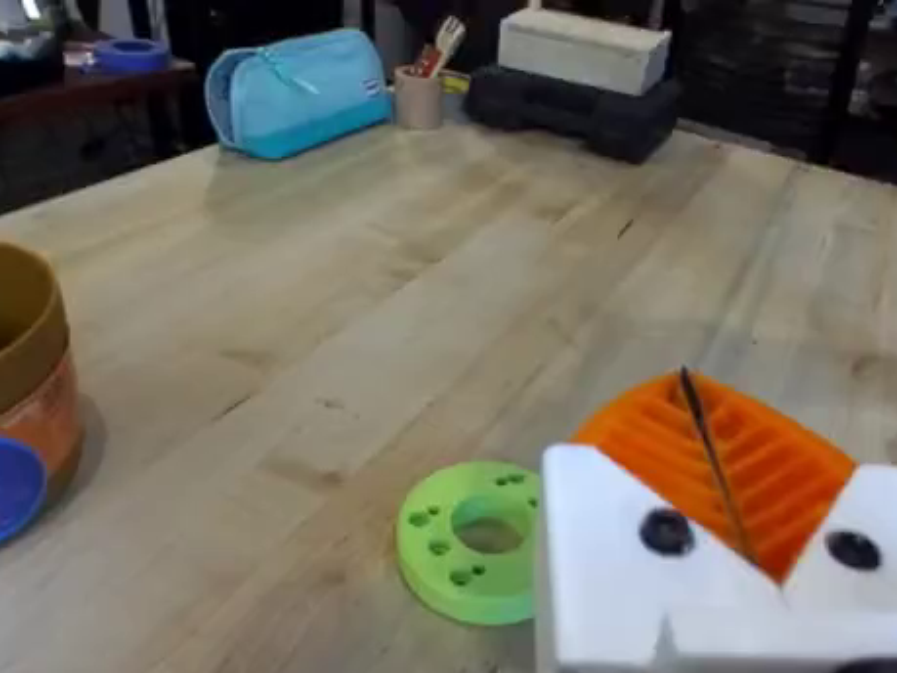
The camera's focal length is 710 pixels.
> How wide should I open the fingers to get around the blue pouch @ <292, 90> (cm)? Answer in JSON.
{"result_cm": 11.1}
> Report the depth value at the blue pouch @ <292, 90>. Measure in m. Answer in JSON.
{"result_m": 0.737}
